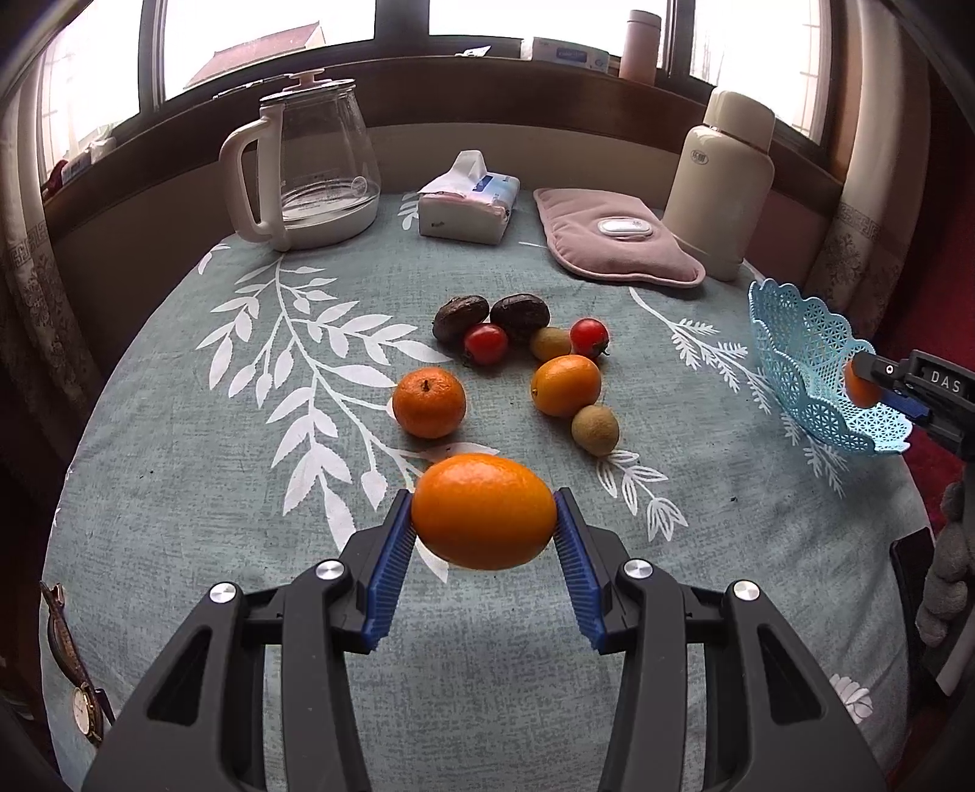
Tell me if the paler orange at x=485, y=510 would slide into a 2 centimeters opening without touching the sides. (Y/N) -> N
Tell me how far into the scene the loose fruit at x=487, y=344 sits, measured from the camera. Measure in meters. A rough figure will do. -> About 0.24 meters from the camera.
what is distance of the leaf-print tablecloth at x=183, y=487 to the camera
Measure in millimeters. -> 165 millimeters or so.
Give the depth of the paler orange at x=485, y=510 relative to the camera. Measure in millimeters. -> Depth: 97 millimeters.
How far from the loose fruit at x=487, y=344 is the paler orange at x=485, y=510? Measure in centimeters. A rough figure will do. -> Roughly 16 centimeters in a straight line.
